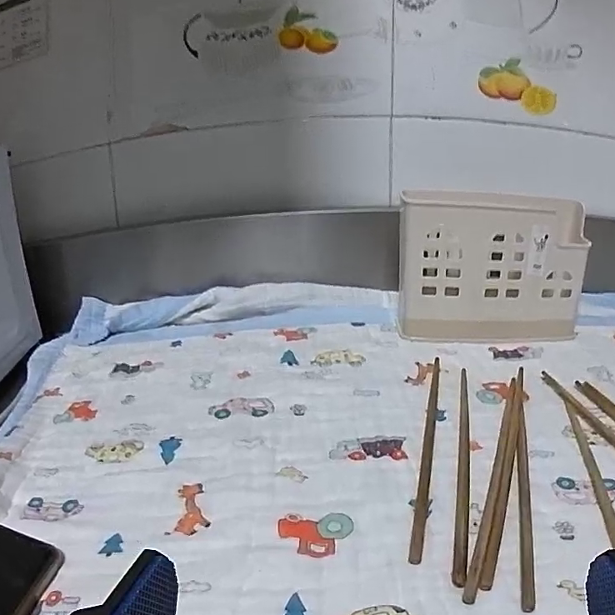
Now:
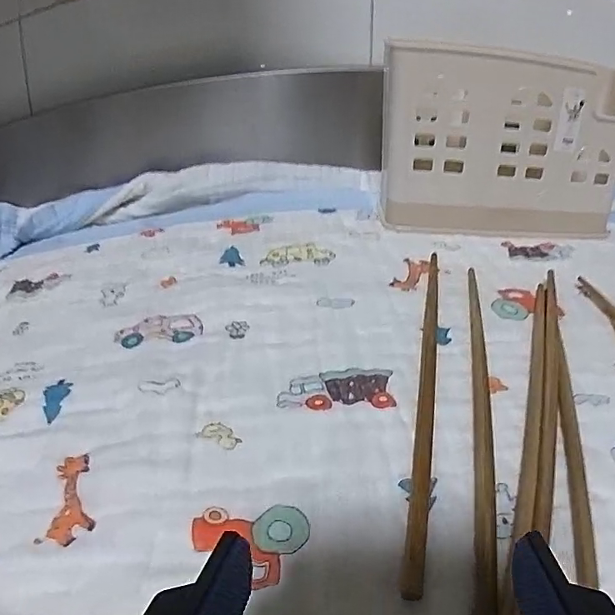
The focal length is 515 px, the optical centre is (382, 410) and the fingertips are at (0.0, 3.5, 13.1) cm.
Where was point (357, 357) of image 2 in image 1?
[382, 428]
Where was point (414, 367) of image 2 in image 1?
[420, 435]
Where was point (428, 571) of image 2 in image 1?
[425, 548]
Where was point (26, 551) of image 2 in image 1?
[159, 539]
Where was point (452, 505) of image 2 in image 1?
[442, 514]
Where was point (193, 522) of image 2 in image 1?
[279, 521]
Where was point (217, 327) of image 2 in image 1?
[284, 407]
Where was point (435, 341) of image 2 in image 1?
[435, 419]
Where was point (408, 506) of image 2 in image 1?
[414, 514]
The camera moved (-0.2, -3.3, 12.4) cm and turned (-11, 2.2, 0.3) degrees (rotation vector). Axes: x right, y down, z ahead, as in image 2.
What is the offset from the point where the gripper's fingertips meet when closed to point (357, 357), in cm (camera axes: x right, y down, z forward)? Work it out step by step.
In image 1: (382, 428)
Lens distortion: too large to triangulate
Depth ≈ 25.9 cm
Right of the camera = (x - centre x) × depth / focal length = (357 - 382) × 25.9 / 515 = -1.3 cm
Down from the camera = (y - centre y) × depth / focal length = (357 - 410) × 25.9 / 515 = -2.7 cm
From the fingertips = (right, down, depth) - fingertips = (-1.3, -2.7, 25.9) - (0.0, 3.5, 13.1) = (-1.3, -6.2, 12.8) cm
Is that point where the fingertips would close? no
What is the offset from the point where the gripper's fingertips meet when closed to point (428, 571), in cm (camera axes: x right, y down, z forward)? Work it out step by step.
In image 1: (425, 548)
Lens distortion: small
With the camera's turn undone = (425, 548) rotated by (11, -2.2, -0.3) degrees = (404, 446)
Disparity in y = 446 - 571 = -125 px
Pixels from centre = 446 - 410 = 36 px
Depth = (focal length × move down - pixels from centre × move ahead) / disparity = (515 × (-3.3) - 36 × 12.4) / (-125) = (-1699.5 - 446.4) / (-125) = -2145.9 / (-125) = 17.2 cm
Right of the camera ≈ 1.6 cm
Down from the camera ≈ 5.6 cm
From the fingertips = (right, down, depth) - fingertips = (1.6, 5.6, 17.2) - (0.0, 3.5, 13.1) = (1.6, 2.1, 4.1) cm
Is that point where the fingertips would close? no
